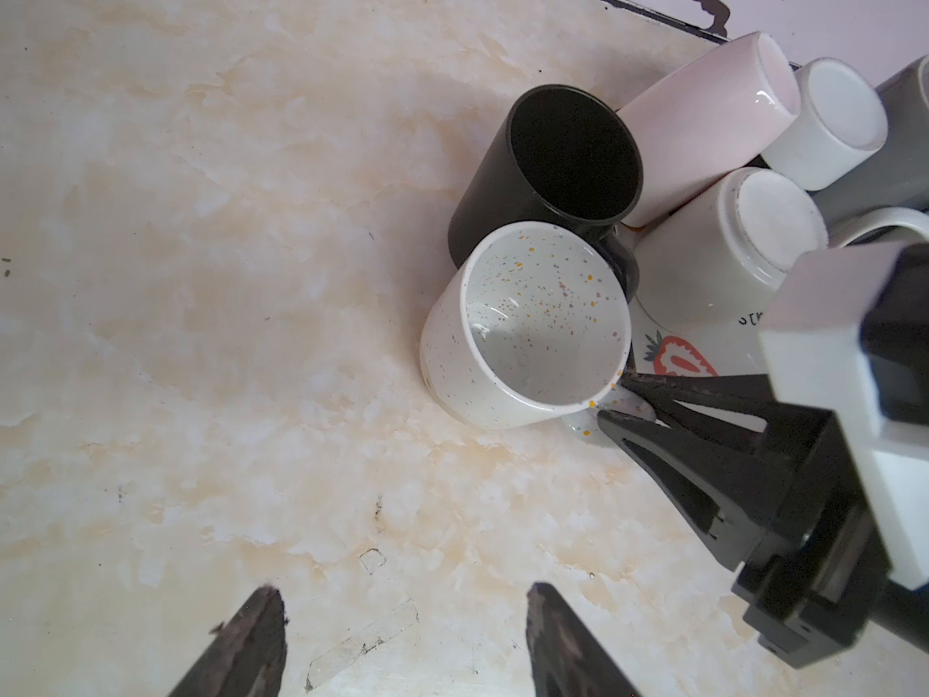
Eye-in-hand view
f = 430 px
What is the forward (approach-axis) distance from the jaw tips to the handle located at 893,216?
25.5 centimetres

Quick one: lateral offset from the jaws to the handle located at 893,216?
35.6 centimetres to the right

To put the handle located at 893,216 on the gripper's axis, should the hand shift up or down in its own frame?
up

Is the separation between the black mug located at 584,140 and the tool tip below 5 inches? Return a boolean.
false

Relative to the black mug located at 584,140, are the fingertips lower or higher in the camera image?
lower

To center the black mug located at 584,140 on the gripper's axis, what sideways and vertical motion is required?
11.2 centimetres to the right / 8.6 centimetres up

